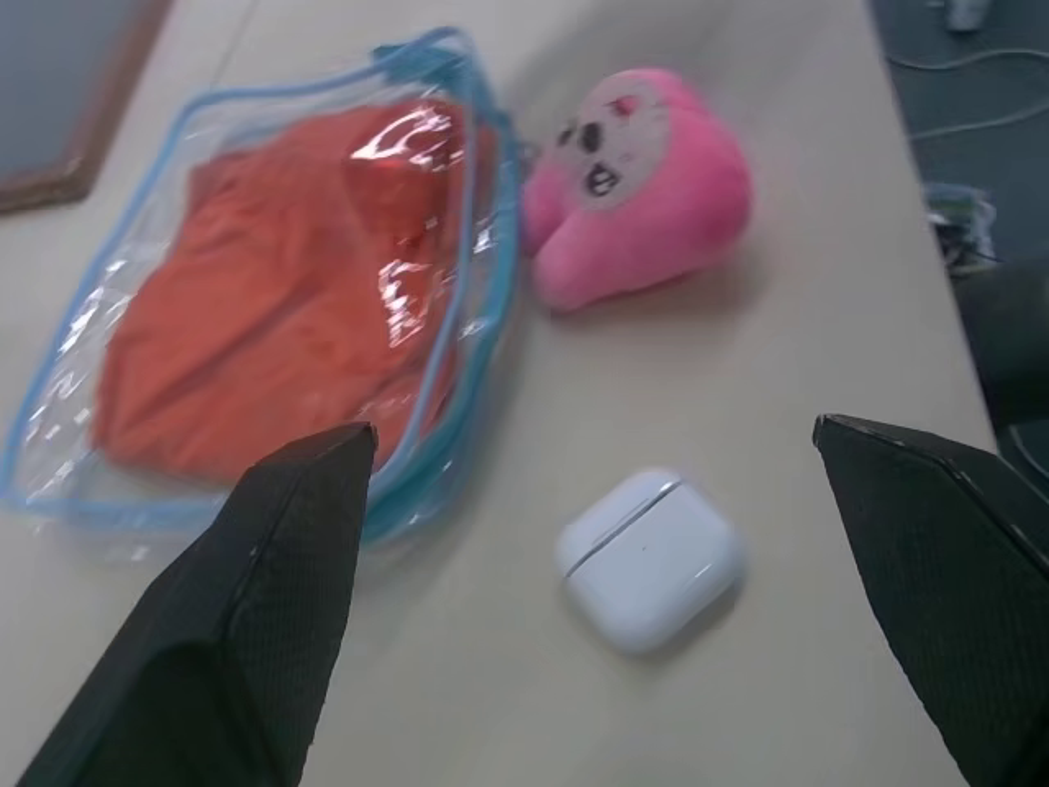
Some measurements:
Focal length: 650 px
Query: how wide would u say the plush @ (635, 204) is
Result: 91 millimeters
